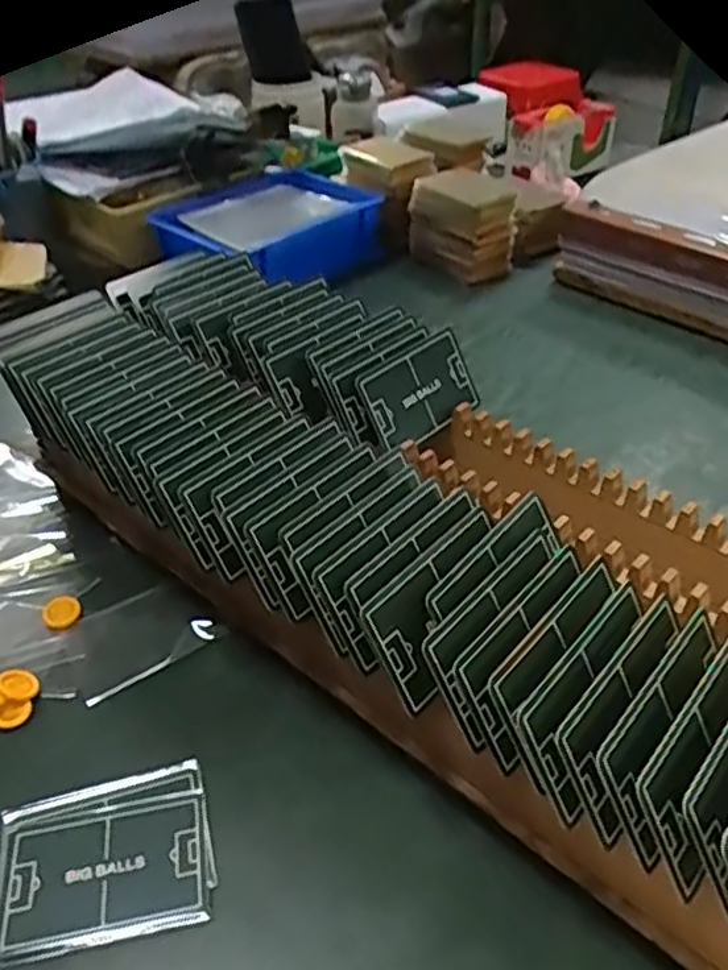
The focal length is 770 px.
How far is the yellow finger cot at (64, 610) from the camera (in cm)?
44.2
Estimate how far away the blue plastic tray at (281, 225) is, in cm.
79.0
